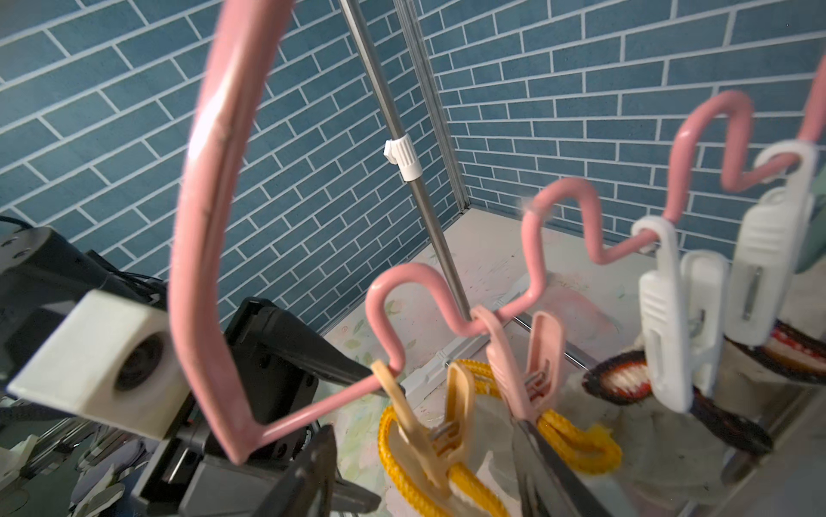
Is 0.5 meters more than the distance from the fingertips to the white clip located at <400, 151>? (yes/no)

yes

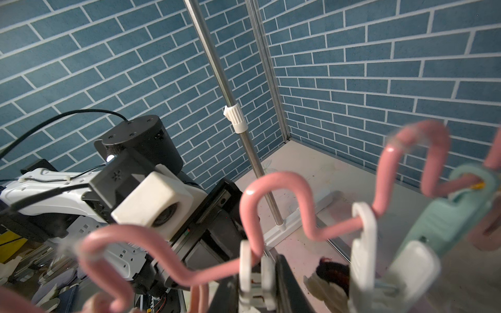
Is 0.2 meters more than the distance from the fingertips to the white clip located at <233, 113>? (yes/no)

no

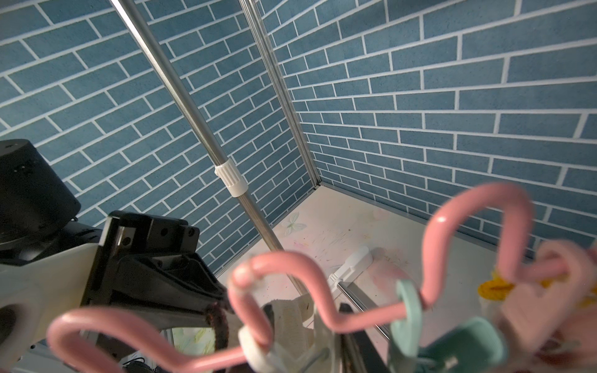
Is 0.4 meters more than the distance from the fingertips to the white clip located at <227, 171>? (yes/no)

yes

